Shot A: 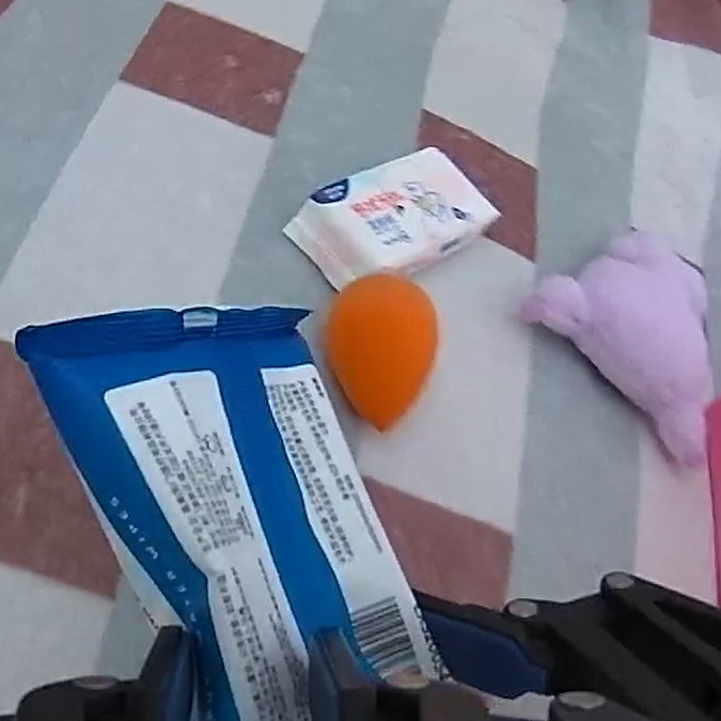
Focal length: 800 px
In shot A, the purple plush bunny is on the right.
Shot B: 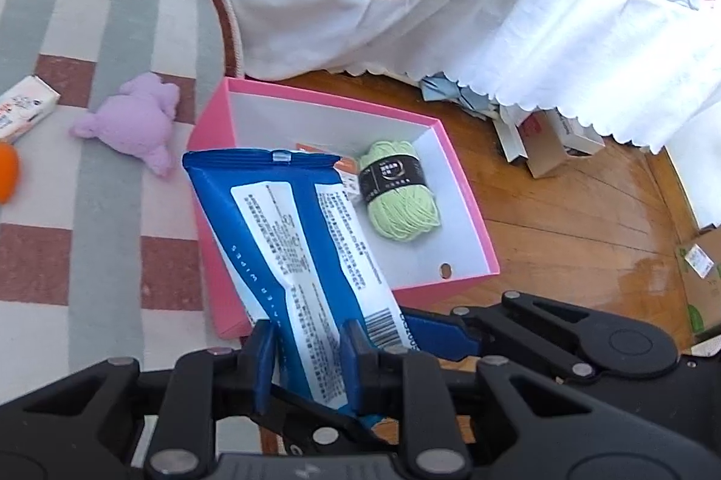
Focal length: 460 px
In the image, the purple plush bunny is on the left.
